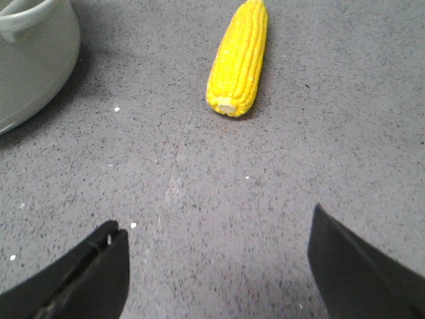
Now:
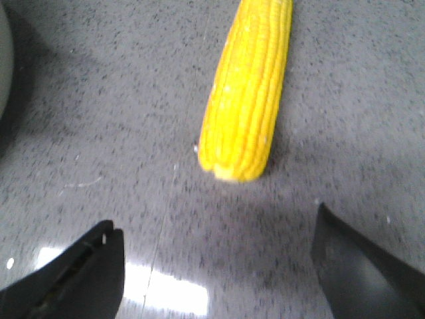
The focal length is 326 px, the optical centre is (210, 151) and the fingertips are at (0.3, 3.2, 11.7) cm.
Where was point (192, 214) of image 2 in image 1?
[201, 141]
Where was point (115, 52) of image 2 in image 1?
[147, 51]
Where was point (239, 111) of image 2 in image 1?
[234, 61]
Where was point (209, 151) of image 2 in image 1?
[214, 85]
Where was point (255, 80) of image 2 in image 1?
[244, 46]
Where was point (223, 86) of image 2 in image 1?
[223, 51]
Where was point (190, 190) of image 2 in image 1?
[200, 127]
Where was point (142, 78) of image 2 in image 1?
[166, 64]
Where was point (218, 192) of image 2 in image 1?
[220, 128]
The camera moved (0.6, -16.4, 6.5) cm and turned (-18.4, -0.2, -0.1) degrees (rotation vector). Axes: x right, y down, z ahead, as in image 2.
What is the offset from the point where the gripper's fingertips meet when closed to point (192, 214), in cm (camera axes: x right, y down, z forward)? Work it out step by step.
Same point in image 1: (201, 141)
Lens distortion: small
With the camera's turn undone = (201, 141) rotated by (18.4, 0.2, 0.1) degrees = (202, 31)
Shift in y = 31 - 214 = -183 px
Pixels from centre = 31 - 151 = -120 px
Depth = (focal length · move down - pixels from centre · move ahead) / shift = (326 · (-16.4) - (-120) · 6.5) / (-183) = (-5346.4 - (-780)) / (-183) = -4566.4 / (-183) = 25.0 cm
Right of the camera = (x - centre x) · depth / focal length = (192 - 210) · 25.0 / 326 = -1.4 cm
Down from the camera = (y - centre y) · depth / focal length = (214 - 151) · 25.0 / 326 = 4.8 cm
From the fingertips = (right, down, depth) - fingertips = (-1.4, 4.8, 25.0) - (0.3, 3.2, 11.7) = (-1.7, 1.6, 13.3) cm
Between the fingers? no
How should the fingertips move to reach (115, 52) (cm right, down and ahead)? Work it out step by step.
Same point in image 1: (147, 51)
Lens distortion: small
With the camera's turn undone = (147, 51) rotated by (18.4, 0.2, 0.1) degrees = (138, -81)
Shift in y = -81 - 52 = -133 px
Pixels from centre = -81 - 151 = -232 px
Depth = (focal length · move down - pixels from centre · move ahead) / shift = (326 · (-16.4) - (-232) · 6.5) / (-133) = (-5346.4 - (-1508)) / (-133) = -3838.4 / (-133) = 28.9 cm
Right of the camera = (x - centre x) · depth / focal length = (115 - 210) · 28.9 / 326 = -8.4 cm
Down from the camera = (y - centre y) · depth / focal length = (52 - 151) · 28.9 / 326 = -8.8 cm
From the fingertips = (right, down, depth) - fingertips = (-8.4, -8.8, 28.9) - (0.3, 3.2, 11.7) = (-8.7, -12.0, 17.2) cm
Between the fingers? no
